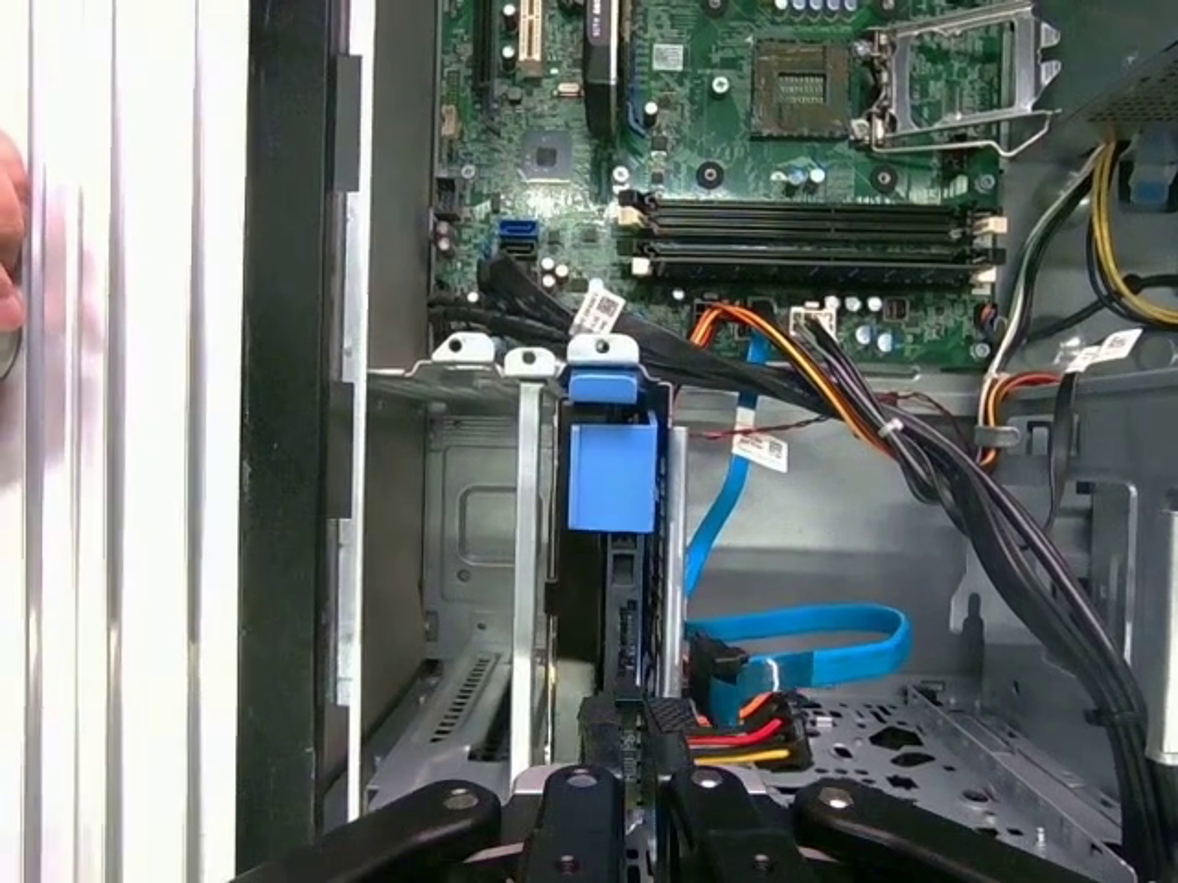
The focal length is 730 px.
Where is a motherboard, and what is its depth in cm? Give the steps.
Location: (685, 155)
Endpoints: (439, 170), (1000, 186)
Span in pixels = √((1000 − 439)² + (186 − 170)²) = 561 px
Actual span ≈ 24.3 cm
Distance from the camera = focal length × actual span ÷ span in pixels = 730 × 24.3 ÷ 561 = 31.6 cm
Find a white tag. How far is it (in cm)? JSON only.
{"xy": [762, 449], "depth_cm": 27.6}
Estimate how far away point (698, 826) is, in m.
0.094
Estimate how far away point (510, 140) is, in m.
0.319
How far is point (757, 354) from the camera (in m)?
0.282
